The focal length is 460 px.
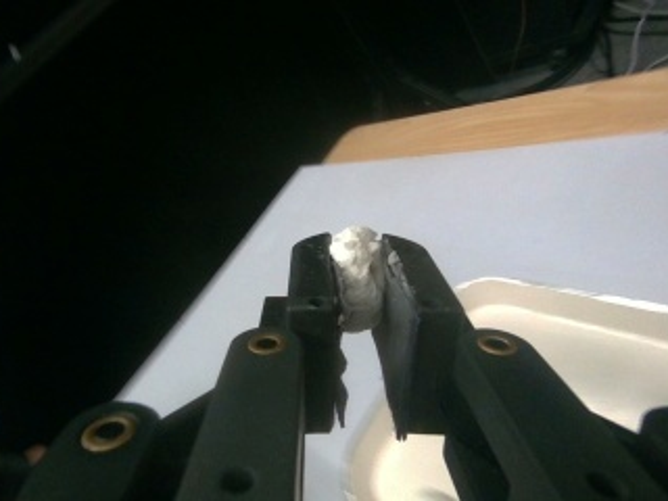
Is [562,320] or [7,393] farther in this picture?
[7,393]

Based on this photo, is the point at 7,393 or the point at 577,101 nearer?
the point at 577,101

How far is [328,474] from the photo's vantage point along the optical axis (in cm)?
26.9

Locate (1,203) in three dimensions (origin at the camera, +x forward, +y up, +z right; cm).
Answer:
(63.6, 6.9, -48.9)

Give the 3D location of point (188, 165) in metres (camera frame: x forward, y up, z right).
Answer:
(0.833, 0.158, -0.271)

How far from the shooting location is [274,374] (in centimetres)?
6.3

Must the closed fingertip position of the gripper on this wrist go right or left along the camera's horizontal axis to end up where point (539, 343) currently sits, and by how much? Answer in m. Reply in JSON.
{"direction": "right", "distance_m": 0.107}

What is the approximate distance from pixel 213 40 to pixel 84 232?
458 millimetres

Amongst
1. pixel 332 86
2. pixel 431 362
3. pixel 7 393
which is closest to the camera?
pixel 431 362

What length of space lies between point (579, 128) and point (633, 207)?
12.4 centimetres

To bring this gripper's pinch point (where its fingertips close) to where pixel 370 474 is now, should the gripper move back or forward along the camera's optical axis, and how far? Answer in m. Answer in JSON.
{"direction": "forward", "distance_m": 0.140}

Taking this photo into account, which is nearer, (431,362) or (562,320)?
(431,362)

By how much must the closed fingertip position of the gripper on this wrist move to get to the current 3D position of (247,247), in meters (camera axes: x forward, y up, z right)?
(0.419, 0.010, -0.105)

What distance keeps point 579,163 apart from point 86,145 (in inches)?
27.54

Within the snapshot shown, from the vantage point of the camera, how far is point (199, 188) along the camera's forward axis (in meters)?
0.846

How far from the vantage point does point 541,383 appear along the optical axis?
2.49 inches

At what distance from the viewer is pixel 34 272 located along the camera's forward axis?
2.170 feet

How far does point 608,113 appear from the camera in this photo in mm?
366

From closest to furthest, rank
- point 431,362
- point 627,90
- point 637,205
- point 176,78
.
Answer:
point 431,362, point 637,205, point 627,90, point 176,78

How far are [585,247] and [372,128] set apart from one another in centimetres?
36.7

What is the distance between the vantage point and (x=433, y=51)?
1.379 metres

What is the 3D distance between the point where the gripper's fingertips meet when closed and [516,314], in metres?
0.189

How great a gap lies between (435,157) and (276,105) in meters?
0.641

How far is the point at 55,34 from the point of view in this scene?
68.1 cm

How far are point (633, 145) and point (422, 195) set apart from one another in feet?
0.508

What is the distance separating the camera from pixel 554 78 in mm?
1375

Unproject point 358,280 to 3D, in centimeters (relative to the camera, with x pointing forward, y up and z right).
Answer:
(9.9, -0.7, 0.5)
